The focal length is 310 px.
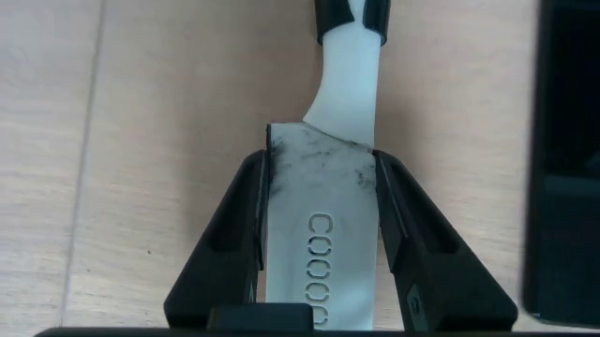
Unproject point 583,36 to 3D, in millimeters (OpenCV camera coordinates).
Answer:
(128, -59, 137)

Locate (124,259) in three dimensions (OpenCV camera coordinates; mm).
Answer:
(-79, 43, 139)

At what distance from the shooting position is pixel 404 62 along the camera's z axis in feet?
0.47

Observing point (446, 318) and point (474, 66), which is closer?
point (446, 318)

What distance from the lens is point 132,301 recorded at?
13.8cm

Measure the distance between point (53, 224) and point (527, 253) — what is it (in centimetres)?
22.2

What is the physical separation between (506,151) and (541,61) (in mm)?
44

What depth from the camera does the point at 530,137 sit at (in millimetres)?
144

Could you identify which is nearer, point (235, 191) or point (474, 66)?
point (235, 191)

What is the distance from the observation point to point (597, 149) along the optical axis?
13.7 centimetres

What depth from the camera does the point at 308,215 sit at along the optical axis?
0.11m

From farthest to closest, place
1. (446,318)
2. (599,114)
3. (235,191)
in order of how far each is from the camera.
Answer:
(599,114) > (235,191) > (446,318)

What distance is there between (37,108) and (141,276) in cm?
9.2

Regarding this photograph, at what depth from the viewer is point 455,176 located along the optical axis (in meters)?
0.15

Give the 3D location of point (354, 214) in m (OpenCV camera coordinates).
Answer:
(0.021, 0.018, 0.115)

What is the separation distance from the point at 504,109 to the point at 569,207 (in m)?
0.05

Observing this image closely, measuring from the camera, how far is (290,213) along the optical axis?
0.377 ft

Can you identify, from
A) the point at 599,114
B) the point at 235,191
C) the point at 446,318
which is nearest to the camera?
the point at 446,318

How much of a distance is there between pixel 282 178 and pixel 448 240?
0.06 meters

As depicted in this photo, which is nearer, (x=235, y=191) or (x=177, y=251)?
(x=235, y=191)

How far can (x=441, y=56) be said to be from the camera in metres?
0.14

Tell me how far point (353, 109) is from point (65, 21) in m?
0.14

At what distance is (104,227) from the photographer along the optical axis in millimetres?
140
